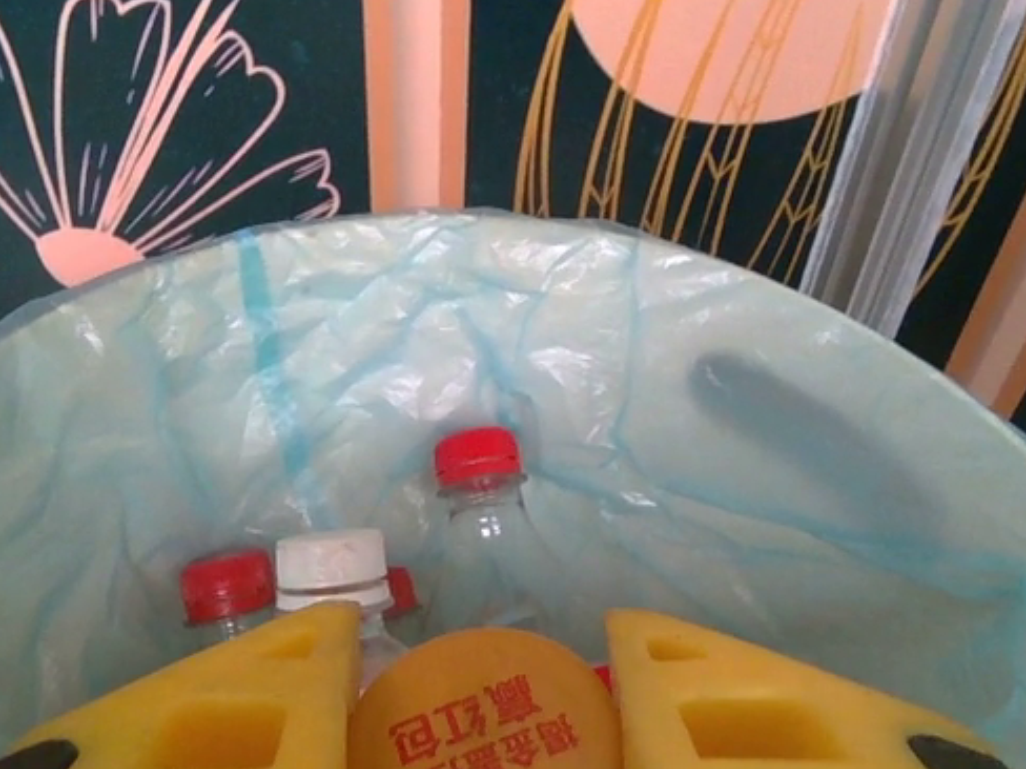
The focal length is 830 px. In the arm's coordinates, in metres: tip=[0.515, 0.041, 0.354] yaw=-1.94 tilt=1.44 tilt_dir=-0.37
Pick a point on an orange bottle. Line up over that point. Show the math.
Orange bottle: pixel (486, 738)
Going straight down, the gripper lands at: (482, 653)
Offset right in the picture ≈ -0.001 m
Offset up in the picture ≈ -0.015 m
Picture right, in the arm's axes = (cos(yaw), sin(yaw)) = (cos(-1.94), sin(-1.94)) = (-0.361, -0.933)
Picture up, in the arm's axes = (-sin(yaw), cos(yaw)) = (0.933, -0.361)
Move = offset right * picture right + offset up * picture up = -0.001 * (-0.361, -0.933) + (-0.015) * (0.933, -0.361) = (-0.014, 0.006) m
Target = tip + move = (0.515, 0.041) + (-0.014, 0.006) = (0.501, 0.047) m
Length of the move = sqrt((-0.014)^2 + 0.006^2) = 0.015 m
Lined up before moving (within 0.02 m)? 0.015 < 0.02, so yes
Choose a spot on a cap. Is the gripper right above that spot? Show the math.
Cap: pixel (228, 585)
Going straight down, the gripper lands at: (482, 653)
Offset right in the picture ≈ -0.075 m
Offset up in the picture ≈ 0.116 m
Picture right, in the arm's axes = (cos(yaw), sin(yaw)) = (cos(-1.94), sin(-1.94)) = (-0.361, -0.933)
Picture up, in the arm's axes = (-sin(yaw), cos(yaw)) = (0.933, -0.361)
Move = offset right * picture right + offset up * picture up = -0.075 * (-0.361, -0.933) + 0.116 * (0.933, -0.361) = (0.135, 0.028) m
Target = tip + move = (0.515, 0.041) + (0.135, 0.028) = (0.650, 0.069) m
Length of the move = sqrt(0.135^2 + 0.028^2) = 0.138 m
Lined up (within 0.02 m)? 0.138 >= 0.02, so no
